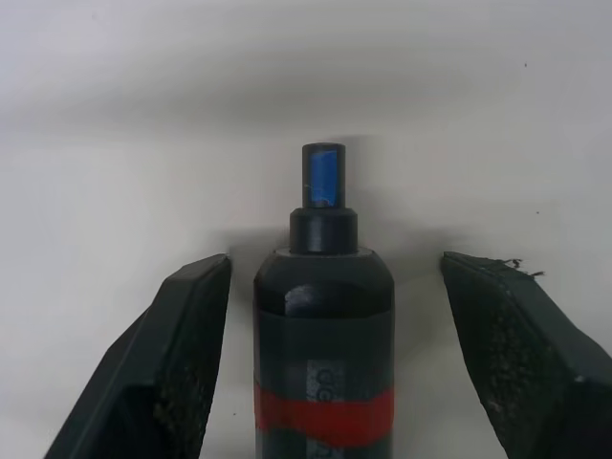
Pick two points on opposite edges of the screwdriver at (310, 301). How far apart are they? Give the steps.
True size ≈ 3.2 cm
Opposite edges: (253, 301), (394, 301)
Size in pixels = 394 − 253 = 141 px
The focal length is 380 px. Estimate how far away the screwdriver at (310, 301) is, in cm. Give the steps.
Depth = focal length × true size ÷ size in pixels = 380 × 3.2 ÷ 141 = 8.6 cm
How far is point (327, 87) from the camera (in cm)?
10.3
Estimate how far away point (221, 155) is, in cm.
10.5
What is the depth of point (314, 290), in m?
0.081
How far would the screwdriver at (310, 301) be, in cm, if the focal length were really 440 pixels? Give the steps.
Depth = focal length × true size ÷ size in pixels = 440 × 3.2 ÷ 141 = 10.0 cm
